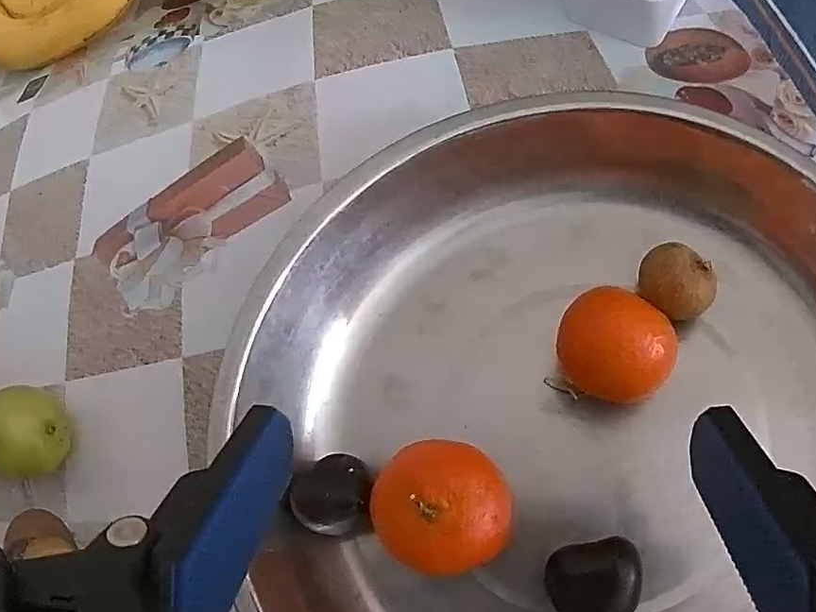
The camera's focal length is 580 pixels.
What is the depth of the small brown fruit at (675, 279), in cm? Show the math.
Physical size ≈ 2.7 cm
Edge pixels: (645, 256), (709, 306)
Size in the image = sqrt((709 - 645)^2 + (306 - 256)^2) = 81 px
Depth = focal length * physical size / size in the image = 580 * 2.7 / 81 = 19.3 cm
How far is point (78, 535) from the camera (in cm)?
16.9
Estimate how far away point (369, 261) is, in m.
0.198
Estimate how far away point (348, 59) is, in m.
0.262
